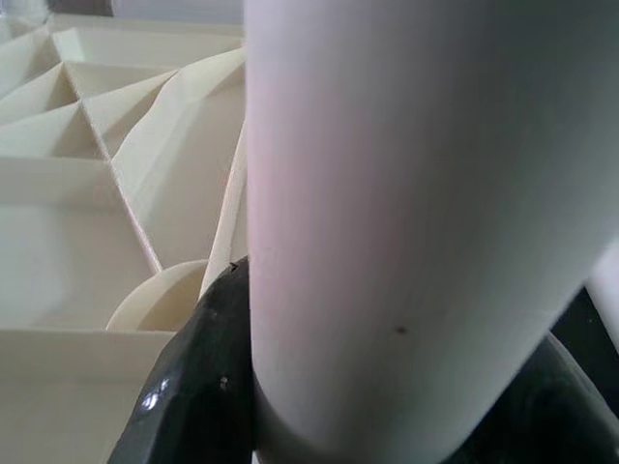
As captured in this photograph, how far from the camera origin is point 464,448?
0.196 feet

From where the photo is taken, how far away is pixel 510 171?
47 mm

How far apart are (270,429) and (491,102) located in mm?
55

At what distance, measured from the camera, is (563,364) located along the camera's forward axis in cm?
6.1

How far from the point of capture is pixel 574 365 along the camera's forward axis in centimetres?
6.1

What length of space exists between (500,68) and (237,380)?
5.2 centimetres

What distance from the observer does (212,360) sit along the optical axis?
2.25 inches

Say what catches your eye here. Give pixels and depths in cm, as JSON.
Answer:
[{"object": "leg", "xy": [416, 212], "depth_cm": 5.0}]

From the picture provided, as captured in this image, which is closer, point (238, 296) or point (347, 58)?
point (347, 58)

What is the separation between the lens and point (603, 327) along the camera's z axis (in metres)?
0.229

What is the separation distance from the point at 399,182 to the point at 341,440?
38mm

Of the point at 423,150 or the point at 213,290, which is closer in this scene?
the point at 423,150

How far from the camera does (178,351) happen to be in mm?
58

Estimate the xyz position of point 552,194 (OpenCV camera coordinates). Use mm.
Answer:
(30, -4, 48)

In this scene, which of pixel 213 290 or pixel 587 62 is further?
pixel 213 290

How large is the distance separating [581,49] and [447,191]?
0.064ft

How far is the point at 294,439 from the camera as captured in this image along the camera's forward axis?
59 millimetres

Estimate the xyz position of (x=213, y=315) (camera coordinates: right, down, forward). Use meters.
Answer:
(-0.015, 0.014, 0.063)
